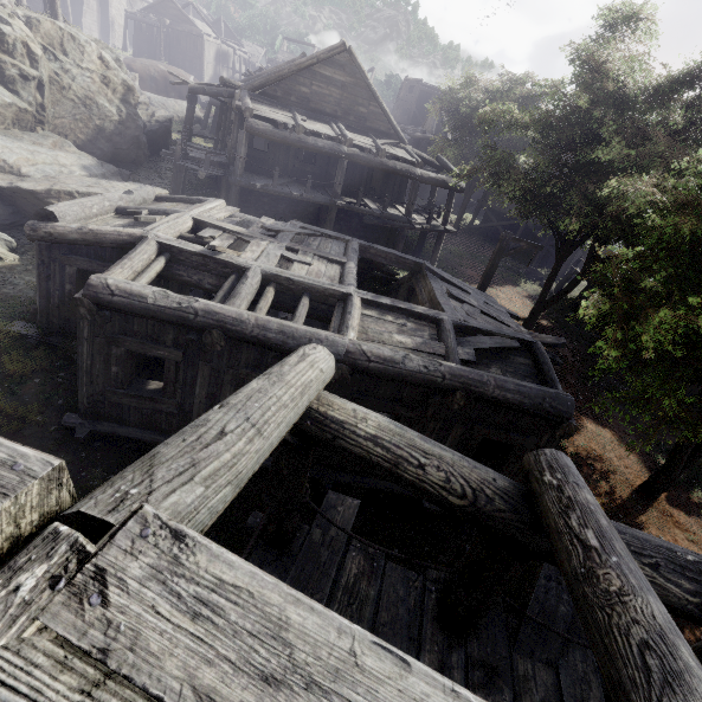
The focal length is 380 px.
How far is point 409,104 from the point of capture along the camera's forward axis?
56053 mm

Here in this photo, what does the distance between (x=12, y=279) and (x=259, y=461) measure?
12930mm

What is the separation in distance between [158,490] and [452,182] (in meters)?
21.3

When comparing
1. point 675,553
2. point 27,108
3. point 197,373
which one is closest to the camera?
point 675,553

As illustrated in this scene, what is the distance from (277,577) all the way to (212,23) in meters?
81.6

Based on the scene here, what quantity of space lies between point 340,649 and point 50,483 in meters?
1.15

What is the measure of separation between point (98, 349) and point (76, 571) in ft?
22.3

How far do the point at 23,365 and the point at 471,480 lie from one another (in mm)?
9534

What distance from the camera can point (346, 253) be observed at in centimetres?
1110

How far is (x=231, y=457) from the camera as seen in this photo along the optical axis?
1716 mm

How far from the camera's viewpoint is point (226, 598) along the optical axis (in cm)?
115

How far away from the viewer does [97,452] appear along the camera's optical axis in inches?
287

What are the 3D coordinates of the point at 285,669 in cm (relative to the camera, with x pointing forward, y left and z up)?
(105, 18, -89)

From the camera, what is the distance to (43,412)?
24.9ft

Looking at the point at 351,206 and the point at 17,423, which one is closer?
the point at 17,423

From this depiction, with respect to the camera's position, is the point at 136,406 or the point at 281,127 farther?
the point at 281,127

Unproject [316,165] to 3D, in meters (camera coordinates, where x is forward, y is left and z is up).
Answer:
(19.40, 1.73, 9.47)

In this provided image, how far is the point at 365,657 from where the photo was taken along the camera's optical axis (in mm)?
1127

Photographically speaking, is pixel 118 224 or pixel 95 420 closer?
pixel 95 420

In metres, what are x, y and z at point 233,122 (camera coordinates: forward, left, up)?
(17.36, 5.32, 10.41)

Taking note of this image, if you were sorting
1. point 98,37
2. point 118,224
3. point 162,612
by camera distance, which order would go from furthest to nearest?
point 98,37
point 118,224
point 162,612

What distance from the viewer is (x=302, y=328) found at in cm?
665

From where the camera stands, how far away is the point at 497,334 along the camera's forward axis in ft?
28.5
